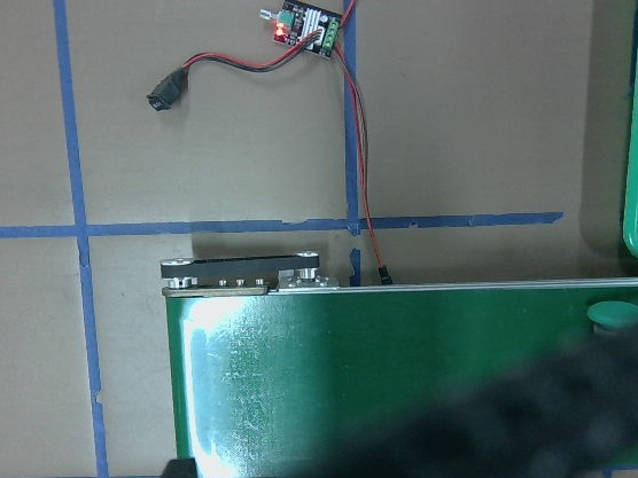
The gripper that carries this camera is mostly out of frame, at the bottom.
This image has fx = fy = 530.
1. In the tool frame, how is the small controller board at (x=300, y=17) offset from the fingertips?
Left: 26 millimeters, up: 238 millimeters, forward: 306 millimeters.
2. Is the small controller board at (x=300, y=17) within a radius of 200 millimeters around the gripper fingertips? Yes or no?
No.
